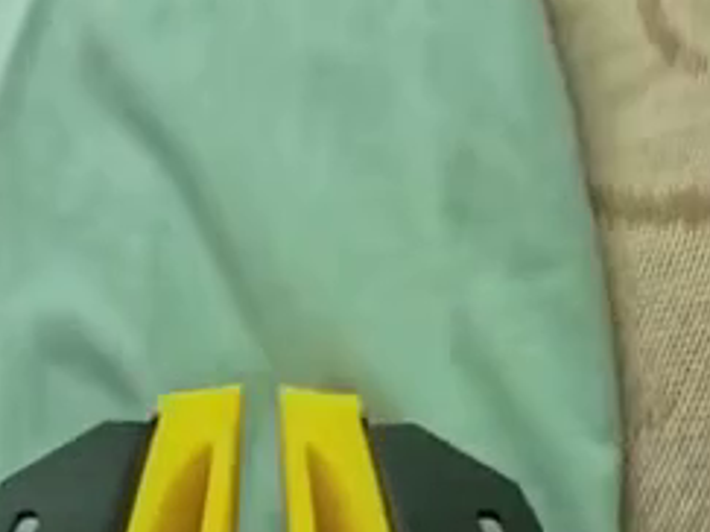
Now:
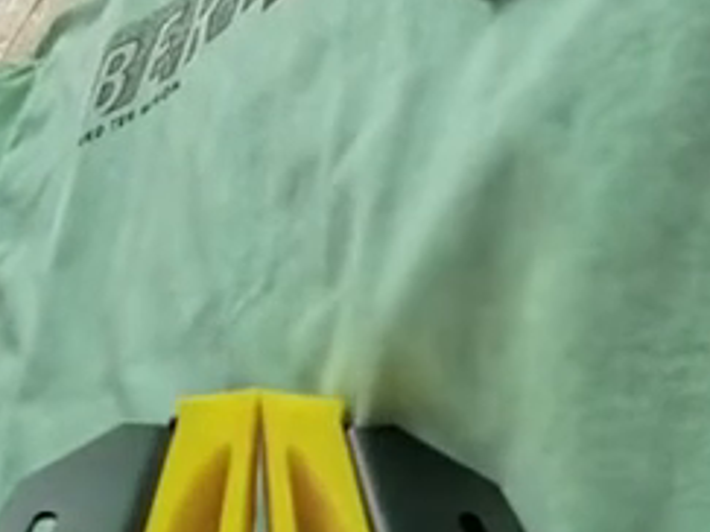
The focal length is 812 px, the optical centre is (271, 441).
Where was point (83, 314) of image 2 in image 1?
out of view
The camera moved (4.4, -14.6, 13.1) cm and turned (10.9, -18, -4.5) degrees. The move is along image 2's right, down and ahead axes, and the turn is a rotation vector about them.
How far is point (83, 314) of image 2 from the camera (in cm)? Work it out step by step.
Same point in image 1: out of view, so can't triangulate
Estimated depth ≈ 31.2 cm
